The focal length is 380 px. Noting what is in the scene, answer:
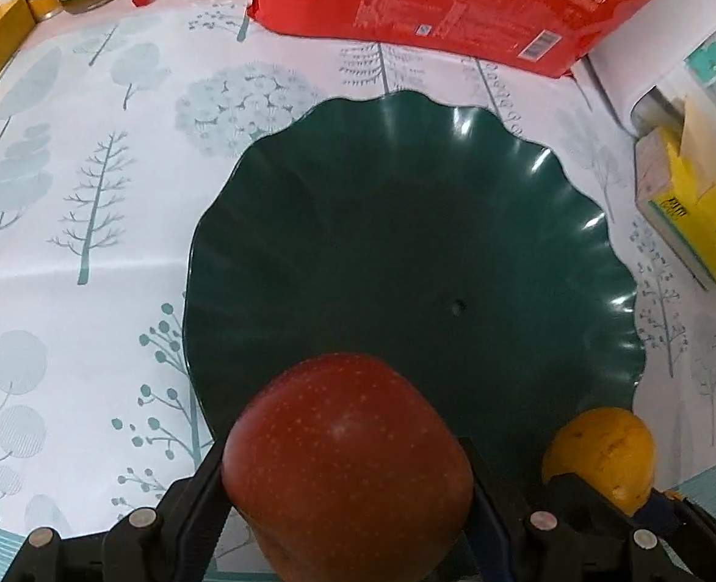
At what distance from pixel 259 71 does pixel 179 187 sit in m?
0.100

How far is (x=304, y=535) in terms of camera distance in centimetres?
6.2

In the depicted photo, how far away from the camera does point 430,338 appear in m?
0.168

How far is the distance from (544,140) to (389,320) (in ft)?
0.651

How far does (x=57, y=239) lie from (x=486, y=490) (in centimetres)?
21.7

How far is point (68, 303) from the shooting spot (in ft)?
0.467

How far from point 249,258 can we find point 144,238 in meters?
0.060

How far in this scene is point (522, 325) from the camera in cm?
18.2

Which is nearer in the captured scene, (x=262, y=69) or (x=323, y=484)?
(x=323, y=484)

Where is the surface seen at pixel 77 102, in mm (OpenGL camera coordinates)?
(-183, 138, -177)

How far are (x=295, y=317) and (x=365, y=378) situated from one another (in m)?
0.083

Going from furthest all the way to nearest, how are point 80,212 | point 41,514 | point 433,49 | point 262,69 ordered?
point 433,49, point 262,69, point 80,212, point 41,514

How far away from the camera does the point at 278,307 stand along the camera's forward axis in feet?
0.505

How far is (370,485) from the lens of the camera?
63mm

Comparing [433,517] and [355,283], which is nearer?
[433,517]

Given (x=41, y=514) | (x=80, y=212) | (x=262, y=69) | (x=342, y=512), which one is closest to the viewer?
(x=342, y=512)

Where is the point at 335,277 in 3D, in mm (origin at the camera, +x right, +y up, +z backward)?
(-10, 6, -167)

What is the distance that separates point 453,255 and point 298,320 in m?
0.083

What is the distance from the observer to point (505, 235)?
197mm

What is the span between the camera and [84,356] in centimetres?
13.7

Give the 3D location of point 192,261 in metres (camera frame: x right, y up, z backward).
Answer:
(-0.063, 0.013, -0.135)

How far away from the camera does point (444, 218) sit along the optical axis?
0.623ft
